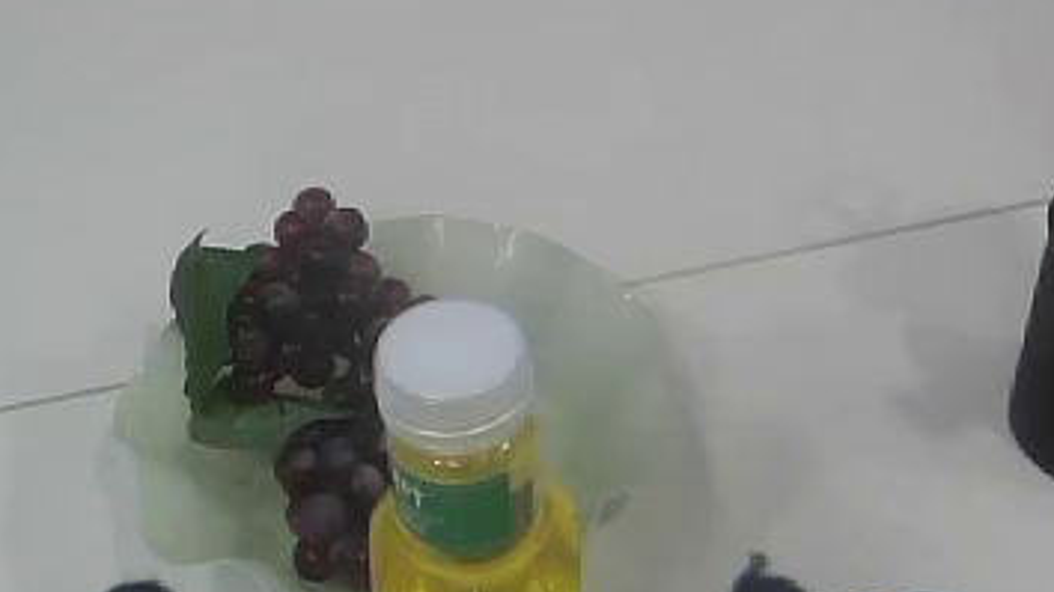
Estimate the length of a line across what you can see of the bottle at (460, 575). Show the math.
Real size ~ 5.8 cm
Edge pixels: (372, 581), (580, 569)
Size in pixels = sqrt((580 - 372)**2 + (581 - 569)**2) = 208 px
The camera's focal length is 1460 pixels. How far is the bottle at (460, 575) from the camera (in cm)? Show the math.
Depth = focal length * real size / size in pixels = 1460 * 5.8 / 208 = 40.7 cm
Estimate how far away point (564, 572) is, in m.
0.404
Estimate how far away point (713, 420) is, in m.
0.613
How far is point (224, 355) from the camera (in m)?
0.572
